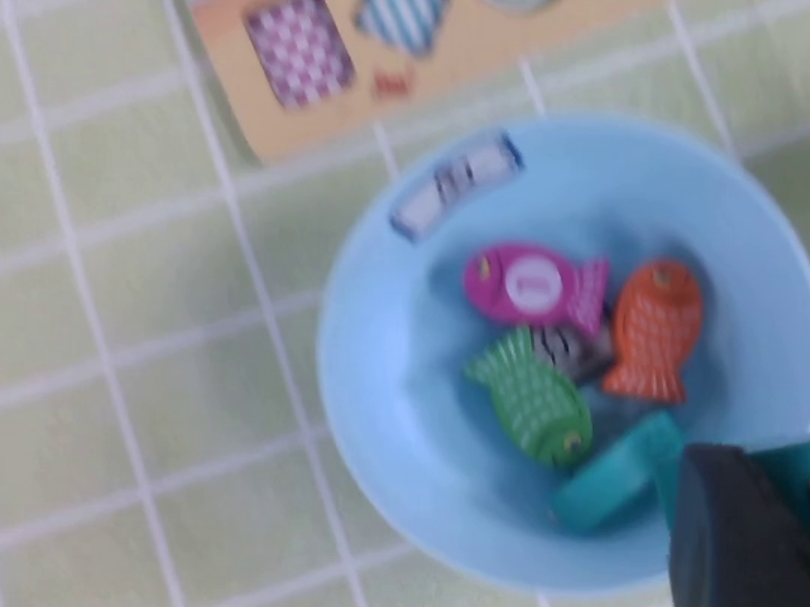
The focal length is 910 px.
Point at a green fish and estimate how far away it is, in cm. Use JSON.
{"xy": [534, 400], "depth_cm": 24.1}
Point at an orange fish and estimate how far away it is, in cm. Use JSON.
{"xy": [654, 330], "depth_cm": 24.4}
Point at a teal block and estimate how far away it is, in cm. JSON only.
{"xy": [617, 472], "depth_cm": 23.1}
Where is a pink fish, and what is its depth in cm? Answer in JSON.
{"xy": [534, 285], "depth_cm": 24.7}
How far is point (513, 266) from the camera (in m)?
0.248
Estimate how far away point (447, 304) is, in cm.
26.0
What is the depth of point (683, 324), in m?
0.244
